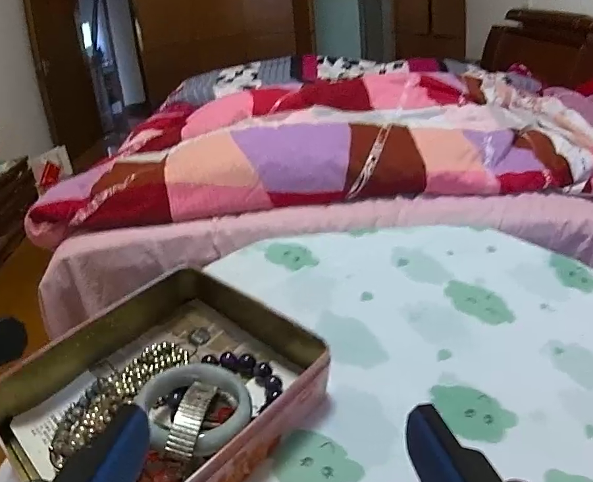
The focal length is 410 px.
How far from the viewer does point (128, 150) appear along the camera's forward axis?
3.765 feet

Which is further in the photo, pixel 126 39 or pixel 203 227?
pixel 126 39

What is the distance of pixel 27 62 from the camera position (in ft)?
8.077

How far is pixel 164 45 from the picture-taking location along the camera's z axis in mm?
2826

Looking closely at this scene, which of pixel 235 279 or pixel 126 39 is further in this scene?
pixel 126 39

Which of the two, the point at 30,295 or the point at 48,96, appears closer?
the point at 30,295

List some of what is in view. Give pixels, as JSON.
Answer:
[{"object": "metal-band watch", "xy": [190, 421]}, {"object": "rectangular tin", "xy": [220, 448]}]

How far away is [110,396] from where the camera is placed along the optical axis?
24.8cm

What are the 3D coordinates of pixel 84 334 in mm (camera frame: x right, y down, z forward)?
(-154, 64, 259)

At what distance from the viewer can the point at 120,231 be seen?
2.646 feet

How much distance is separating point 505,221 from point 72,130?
3533 mm

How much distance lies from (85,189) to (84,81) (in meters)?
3.355

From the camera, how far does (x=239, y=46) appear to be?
2912 mm

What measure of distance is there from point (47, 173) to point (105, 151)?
2.997ft

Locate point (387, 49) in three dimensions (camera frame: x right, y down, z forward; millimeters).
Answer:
(741, -1572, 2966)

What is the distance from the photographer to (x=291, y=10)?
282.5 cm

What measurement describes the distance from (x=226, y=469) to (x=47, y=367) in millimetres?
154

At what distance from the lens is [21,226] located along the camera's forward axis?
1877mm
